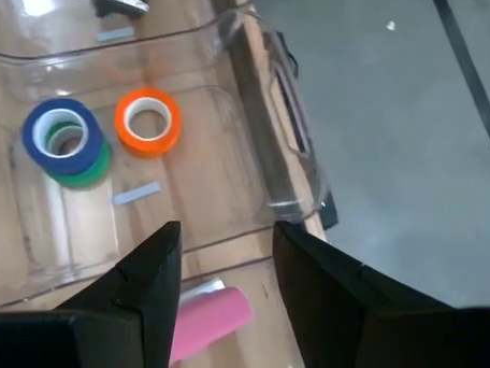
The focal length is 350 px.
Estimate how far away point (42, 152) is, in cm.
28.0
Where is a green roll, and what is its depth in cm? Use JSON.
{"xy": [86, 179], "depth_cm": 31.8}
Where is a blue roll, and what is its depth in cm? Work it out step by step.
Location: (57, 111)
Endpoints: (41, 105), (84, 170)
Apparent size = sqrt((84 - 41)**2 + (170 - 105)**2) = 78 px
Real size ~ 6.4 cm
Distance from the camera = focal length * real size / apparent size = 350 * 6.4 / 78 = 28.7 cm
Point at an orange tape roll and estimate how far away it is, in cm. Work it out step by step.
Location: (147, 99)
Endpoints: (148, 87), (148, 157)
Apparent size = 157 - 87 = 70 px
Real size ~ 6.6 cm
Distance from the camera = focal length * real size / apparent size = 350 * 6.6 / 70 = 33.0 cm
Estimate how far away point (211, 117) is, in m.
0.360
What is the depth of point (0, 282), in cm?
30.5
